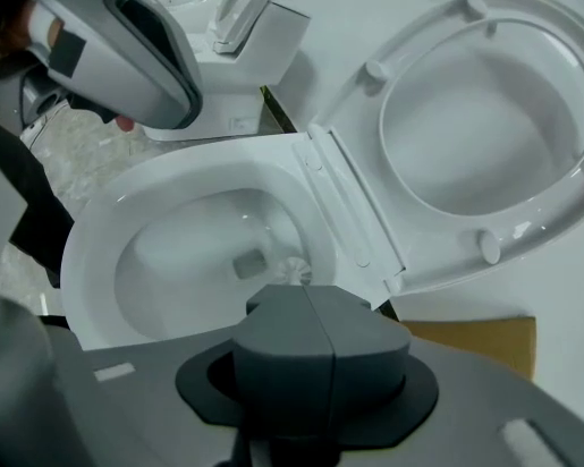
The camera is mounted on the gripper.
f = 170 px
How far does the camera sit from point (449, 209)?
7.5 inches
What distance separates point (196, 223) from the camera?
14.5 inches
Where along the depth axis is point (199, 158), counting from the camera?
9.6 inches
how much deeper in the frame is point (306, 93) than point (357, 132)
16.6 inches
what depth is point (429, 168) at
8.6 inches
